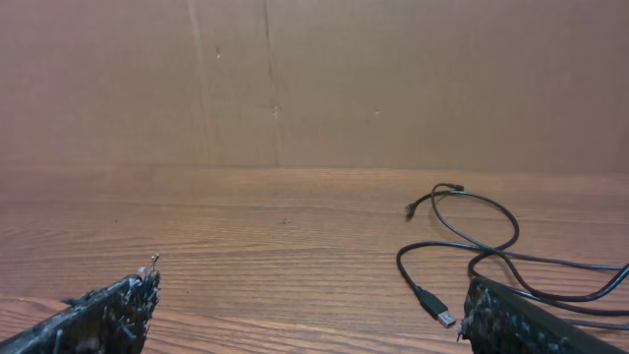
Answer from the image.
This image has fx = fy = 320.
distance camera the surface at (151, 83)
Answer in inches. Answer: 24.7 inches.
Give the depth of the surface at (572, 52) relative to the camera. Answer in inches. Answer: 19.7 inches.
Where in the image do you see a silver-tipped plug, and how far from the camera (in inches)? Answer: (442, 317), 11.8 inches
